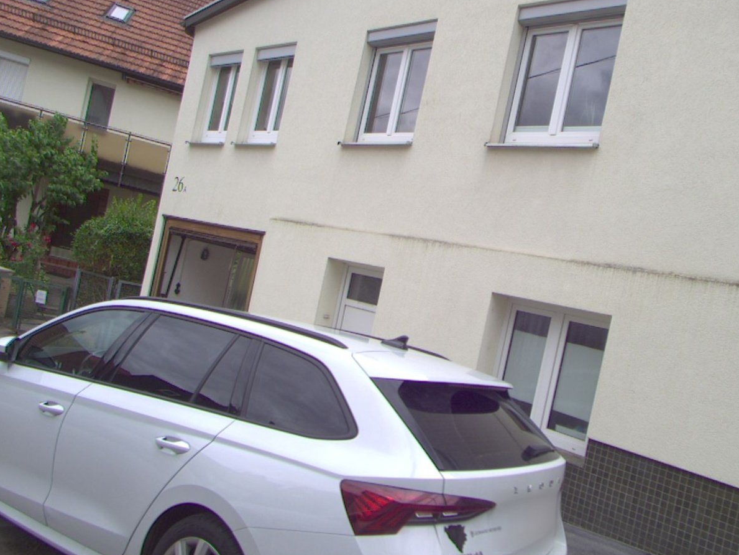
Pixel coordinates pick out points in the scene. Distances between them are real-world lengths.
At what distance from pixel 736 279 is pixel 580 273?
1281mm

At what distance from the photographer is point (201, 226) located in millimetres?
10150

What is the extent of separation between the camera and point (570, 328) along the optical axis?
5615 millimetres

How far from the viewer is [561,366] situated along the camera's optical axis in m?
5.59

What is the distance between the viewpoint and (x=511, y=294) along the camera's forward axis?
579 centimetres

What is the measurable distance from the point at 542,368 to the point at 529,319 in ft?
1.54

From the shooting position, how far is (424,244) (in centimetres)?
666

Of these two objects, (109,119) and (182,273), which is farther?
(109,119)

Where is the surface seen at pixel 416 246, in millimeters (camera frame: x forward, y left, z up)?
(6760, -529, 321)

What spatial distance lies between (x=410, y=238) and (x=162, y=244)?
5.61 meters

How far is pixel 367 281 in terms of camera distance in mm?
7769

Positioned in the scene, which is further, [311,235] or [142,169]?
[142,169]

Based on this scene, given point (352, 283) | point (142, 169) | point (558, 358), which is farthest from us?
point (142, 169)

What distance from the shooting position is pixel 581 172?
5510mm

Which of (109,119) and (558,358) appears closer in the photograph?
(558,358)

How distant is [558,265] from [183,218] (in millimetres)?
6932

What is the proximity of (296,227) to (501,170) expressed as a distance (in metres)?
3.20

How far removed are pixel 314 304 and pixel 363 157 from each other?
1.84 metres

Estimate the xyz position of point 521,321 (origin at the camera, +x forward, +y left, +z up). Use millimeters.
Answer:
(6190, -1571, -438)

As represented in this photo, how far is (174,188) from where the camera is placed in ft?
35.7

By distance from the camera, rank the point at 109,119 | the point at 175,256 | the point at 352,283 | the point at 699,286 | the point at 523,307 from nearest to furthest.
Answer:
the point at 699,286 → the point at 523,307 → the point at 352,283 → the point at 175,256 → the point at 109,119

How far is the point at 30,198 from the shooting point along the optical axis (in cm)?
1953

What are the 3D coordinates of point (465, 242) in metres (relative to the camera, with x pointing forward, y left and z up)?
(6.35, -1.01, 0.35)
